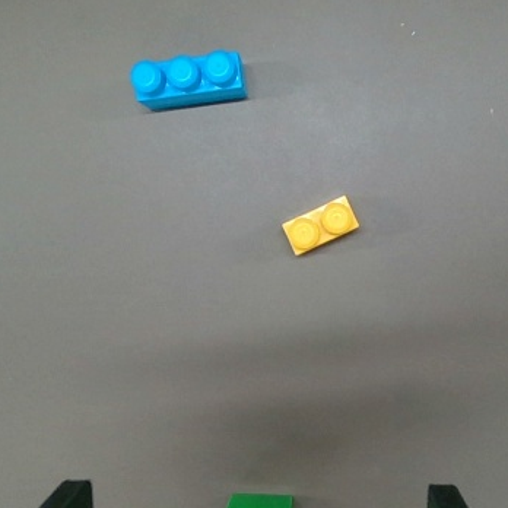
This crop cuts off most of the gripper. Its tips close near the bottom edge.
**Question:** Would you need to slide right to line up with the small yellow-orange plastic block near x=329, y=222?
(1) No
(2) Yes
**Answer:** 2

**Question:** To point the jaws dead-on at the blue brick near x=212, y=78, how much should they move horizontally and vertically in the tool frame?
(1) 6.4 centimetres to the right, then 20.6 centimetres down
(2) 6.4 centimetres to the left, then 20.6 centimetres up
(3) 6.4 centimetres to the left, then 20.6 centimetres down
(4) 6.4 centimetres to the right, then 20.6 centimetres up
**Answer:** 2

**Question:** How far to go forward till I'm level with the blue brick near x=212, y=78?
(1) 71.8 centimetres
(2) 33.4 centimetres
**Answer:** 2

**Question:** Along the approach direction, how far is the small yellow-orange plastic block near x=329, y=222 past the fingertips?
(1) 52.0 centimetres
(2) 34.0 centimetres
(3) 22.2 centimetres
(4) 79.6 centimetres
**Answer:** 2

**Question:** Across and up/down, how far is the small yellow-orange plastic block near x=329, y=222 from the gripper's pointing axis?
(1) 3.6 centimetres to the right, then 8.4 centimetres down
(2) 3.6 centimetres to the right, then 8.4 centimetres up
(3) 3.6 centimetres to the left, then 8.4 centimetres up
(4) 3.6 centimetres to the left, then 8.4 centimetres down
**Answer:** 2

